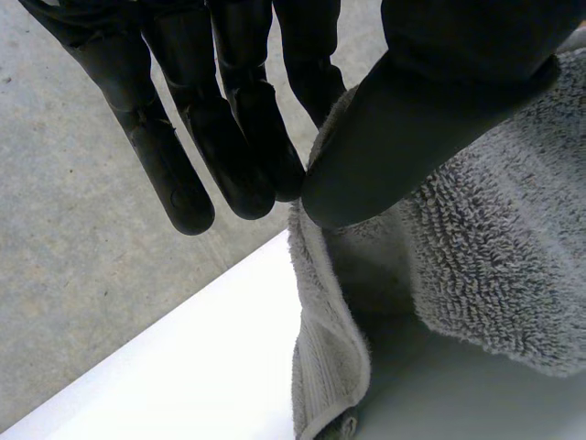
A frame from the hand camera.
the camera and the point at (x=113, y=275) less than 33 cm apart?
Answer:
No.
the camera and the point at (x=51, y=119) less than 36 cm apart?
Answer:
No.
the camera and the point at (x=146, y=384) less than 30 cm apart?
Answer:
No.
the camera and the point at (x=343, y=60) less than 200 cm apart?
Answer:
Yes.
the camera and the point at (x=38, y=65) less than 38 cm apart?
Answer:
No.
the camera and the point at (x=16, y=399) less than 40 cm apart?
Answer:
No.
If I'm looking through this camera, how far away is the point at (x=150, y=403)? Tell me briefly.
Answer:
Estimated at 42.5 cm.
